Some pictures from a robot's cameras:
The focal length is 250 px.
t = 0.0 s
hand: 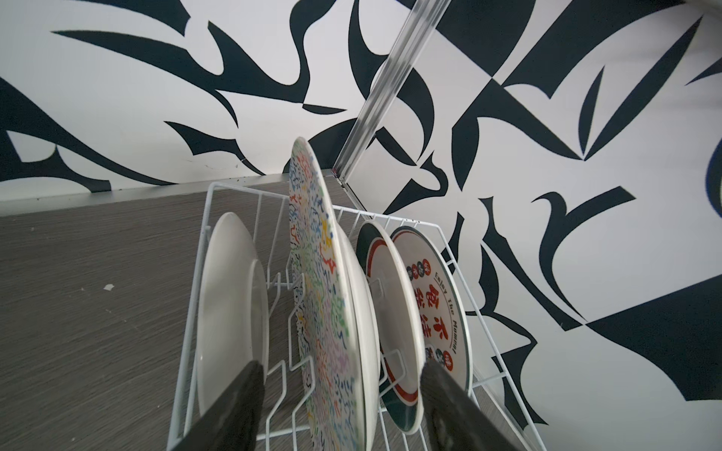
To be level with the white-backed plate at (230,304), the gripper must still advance 6.4 cm.
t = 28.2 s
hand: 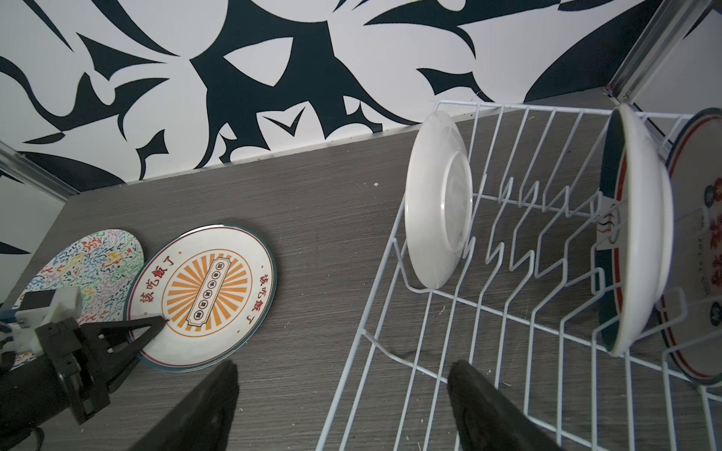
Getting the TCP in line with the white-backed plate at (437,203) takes 8.7 cm to the right and 0.3 cm up.
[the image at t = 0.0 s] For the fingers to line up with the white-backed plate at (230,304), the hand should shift 7.2 cm to the left.
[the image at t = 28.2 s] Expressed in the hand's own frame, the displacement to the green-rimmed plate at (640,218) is 17.9 cm to the right, 2.5 cm up and 7.5 cm forward.
